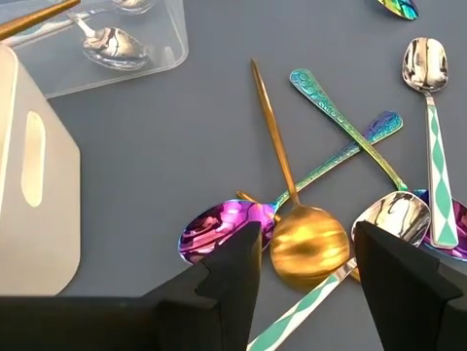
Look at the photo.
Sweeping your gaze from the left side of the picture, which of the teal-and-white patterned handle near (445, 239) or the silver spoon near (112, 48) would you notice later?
the teal-and-white patterned handle
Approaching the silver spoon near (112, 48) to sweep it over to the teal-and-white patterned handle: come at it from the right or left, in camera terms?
left
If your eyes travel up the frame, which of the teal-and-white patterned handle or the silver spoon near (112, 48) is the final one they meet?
the silver spoon
